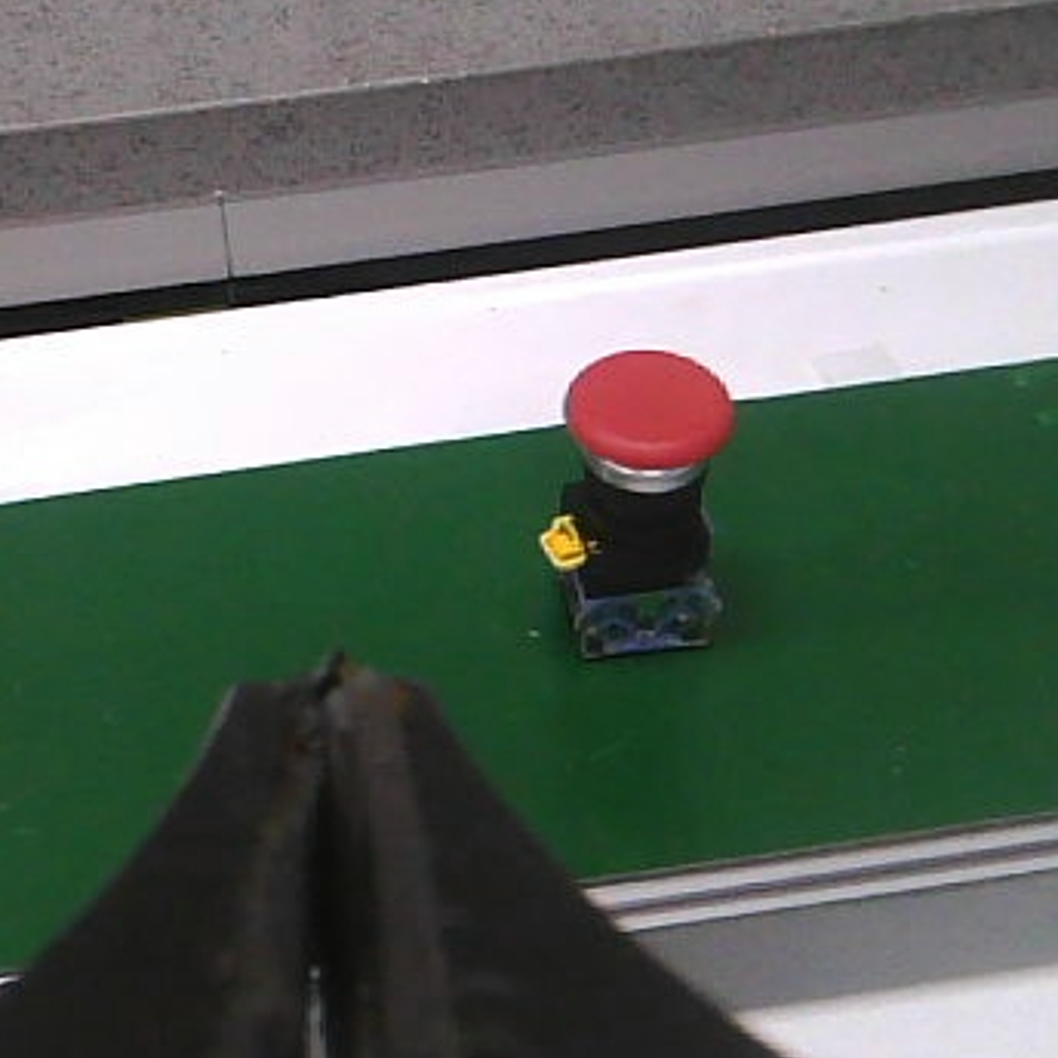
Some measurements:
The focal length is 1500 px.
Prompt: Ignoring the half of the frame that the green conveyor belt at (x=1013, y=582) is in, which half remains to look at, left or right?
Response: left

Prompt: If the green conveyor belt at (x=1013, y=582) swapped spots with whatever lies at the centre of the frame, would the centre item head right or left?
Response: right

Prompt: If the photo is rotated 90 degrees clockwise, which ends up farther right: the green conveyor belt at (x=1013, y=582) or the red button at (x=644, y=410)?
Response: the red button

